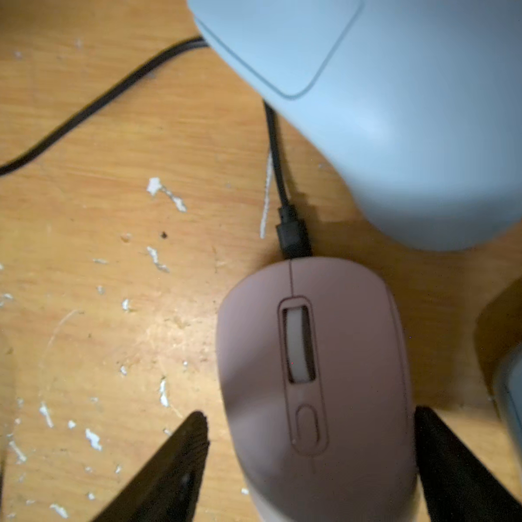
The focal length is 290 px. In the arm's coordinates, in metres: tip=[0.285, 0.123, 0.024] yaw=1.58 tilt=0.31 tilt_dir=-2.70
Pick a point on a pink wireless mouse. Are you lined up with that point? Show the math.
Pink wireless mouse: at (339, 483)
Spot straight below the gripper: (304, 424)
Offset right in the image ≈ 0.011 m
Offset up in the image ≈ 0.004 m
Image right, in the arm's axes = (cos(yaw), sin(yaw)) = (cos(1.58), sin(1.58)) = (-0.009, 1.000)
Image up, in the arm's axes = (-sin(yaw), cos(yaw)) = (-1.000, -0.009)
Move = offset right * image right + offset up * image up = 0.011 * (-0.009, 1.000) + 0.004 * (-1.000, -0.009) = (-0.004, 0.011) m
Target = tip + move = (0.285, 0.123) + (-0.004, 0.011) = (0.281, 0.134) m
Distance to move = sqrt((-0.004)^2 + 0.011^2) = 0.012 m
Lined up (within 0.02 m)? 0.012 < 0.02, so yes
